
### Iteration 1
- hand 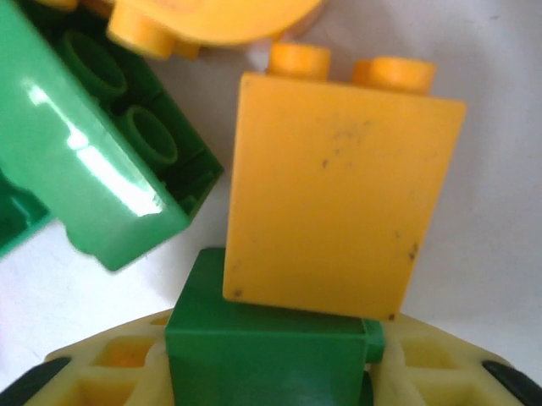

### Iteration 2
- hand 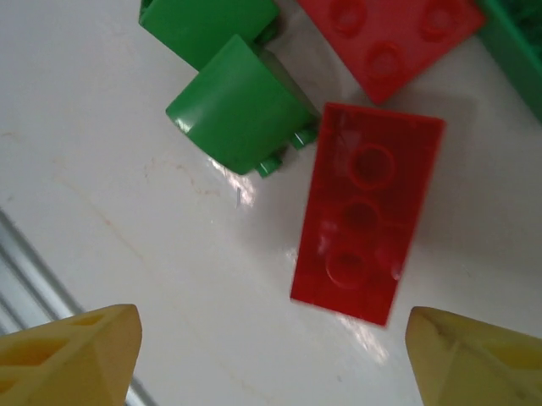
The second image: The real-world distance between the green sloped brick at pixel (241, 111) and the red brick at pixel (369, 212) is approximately 4.7 centimetres.

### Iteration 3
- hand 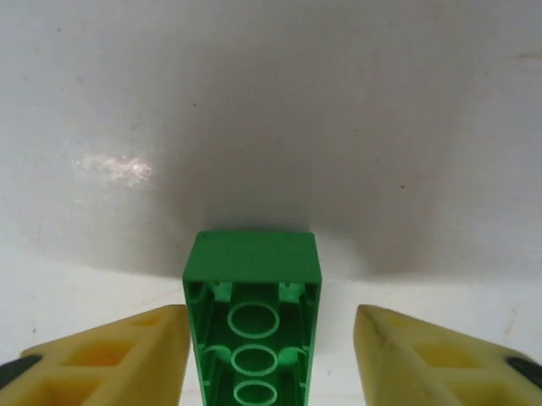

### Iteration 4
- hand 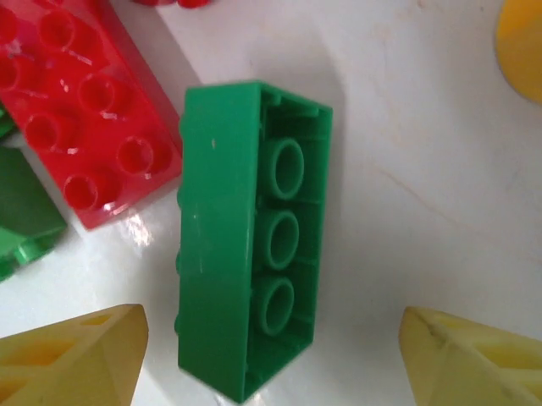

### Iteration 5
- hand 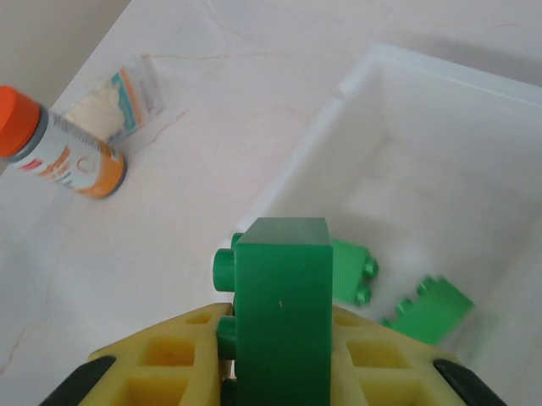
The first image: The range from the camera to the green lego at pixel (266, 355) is 5.7 centimetres.
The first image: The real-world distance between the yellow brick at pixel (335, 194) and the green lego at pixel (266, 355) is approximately 3.0 centimetres.

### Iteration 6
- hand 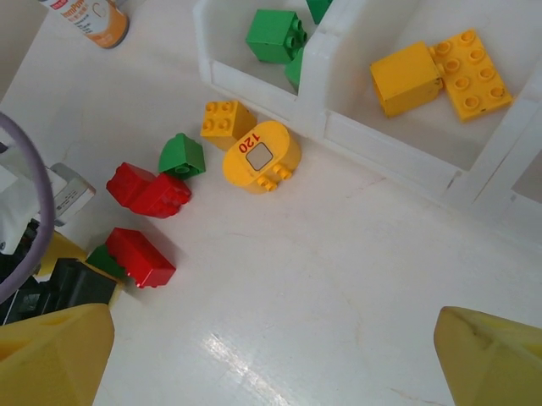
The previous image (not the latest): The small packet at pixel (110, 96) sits 36.0 centimetres from the camera.
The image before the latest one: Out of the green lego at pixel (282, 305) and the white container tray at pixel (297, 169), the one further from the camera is the white container tray.
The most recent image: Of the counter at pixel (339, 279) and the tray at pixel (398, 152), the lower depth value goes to the tray.
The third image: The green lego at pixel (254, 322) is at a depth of 8.3 centimetres.
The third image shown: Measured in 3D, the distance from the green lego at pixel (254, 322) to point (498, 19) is 8.7 centimetres.
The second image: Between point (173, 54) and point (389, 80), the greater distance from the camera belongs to point (173, 54).
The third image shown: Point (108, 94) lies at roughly 7.7 centimetres from the camera.
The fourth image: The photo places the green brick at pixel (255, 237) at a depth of 6.9 centimetres.
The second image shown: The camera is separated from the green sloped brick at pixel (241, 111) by 9.7 centimetres.
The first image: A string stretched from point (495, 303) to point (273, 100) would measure 8.9 centimetres.
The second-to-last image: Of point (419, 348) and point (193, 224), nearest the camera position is point (419, 348).
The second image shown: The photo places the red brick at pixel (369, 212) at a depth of 9.6 centimetres.
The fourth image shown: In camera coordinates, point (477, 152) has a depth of 9.0 centimetres.
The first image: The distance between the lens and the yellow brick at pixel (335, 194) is 5.1 centimetres.
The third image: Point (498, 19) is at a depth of 6.9 centimetres.
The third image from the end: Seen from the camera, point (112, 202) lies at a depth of 8.1 centimetres.
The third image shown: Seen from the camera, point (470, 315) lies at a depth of 11.3 centimetres.
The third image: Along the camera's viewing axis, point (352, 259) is 10.1 centimetres out.
